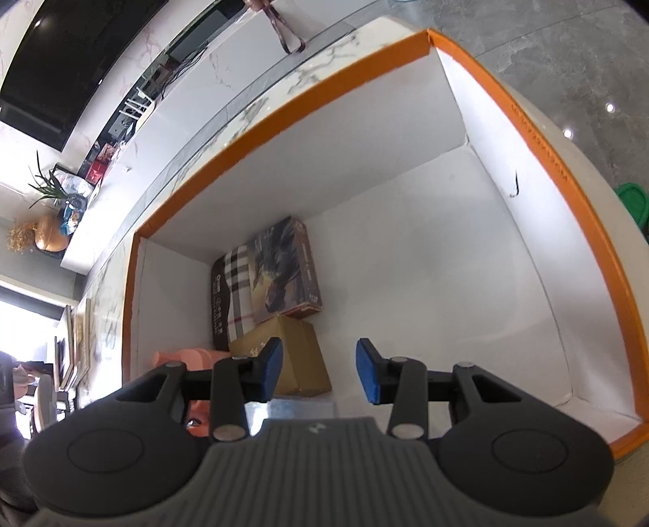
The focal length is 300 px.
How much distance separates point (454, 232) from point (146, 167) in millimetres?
1976

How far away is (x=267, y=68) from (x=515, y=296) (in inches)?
66.59

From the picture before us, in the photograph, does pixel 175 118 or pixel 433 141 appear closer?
pixel 433 141

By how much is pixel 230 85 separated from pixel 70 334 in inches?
56.56

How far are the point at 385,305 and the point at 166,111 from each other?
1.744 meters

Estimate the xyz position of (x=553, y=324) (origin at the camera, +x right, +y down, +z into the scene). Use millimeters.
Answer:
(150, 33, 151)

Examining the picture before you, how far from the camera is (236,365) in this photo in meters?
0.090

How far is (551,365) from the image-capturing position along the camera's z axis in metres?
0.144

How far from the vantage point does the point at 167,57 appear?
131.6 centimetres

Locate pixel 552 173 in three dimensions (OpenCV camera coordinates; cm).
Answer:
(8.7, -3.7, 8.4)

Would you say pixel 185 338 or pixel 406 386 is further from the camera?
pixel 185 338

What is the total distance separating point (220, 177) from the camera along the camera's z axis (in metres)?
0.217

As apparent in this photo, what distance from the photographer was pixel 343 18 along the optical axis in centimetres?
118.3

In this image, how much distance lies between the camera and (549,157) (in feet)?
0.269

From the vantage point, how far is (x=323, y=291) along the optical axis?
25.6cm

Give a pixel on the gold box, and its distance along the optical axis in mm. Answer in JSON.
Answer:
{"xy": [300, 357], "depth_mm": 211}

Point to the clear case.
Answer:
[300, 408]

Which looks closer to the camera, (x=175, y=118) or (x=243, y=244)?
(x=243, y=244)

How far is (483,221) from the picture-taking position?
0.644 ft
